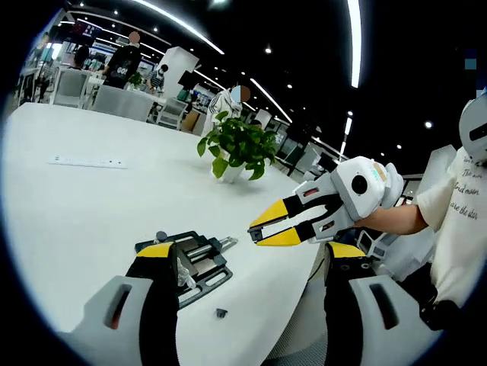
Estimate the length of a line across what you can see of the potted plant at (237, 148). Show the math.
Real span ≈ 26.0 cm
Edge pixels: (224, 180), (248, 125)
Span in pixels = √((248 − 224)² + (180 − 125)²) = 60 px
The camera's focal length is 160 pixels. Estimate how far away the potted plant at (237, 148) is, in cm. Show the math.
Depth = focal length × real span / span in pixels = 160 × 26.0 / 60 = 69.3 cm
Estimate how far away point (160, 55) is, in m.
4.088
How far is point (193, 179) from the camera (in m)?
0.585
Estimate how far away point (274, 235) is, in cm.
16.6
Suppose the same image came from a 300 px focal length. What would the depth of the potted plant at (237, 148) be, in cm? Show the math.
Depth = focal length × real span / span in pixels = 300 × 26.0 / 60 = 130.0 cm
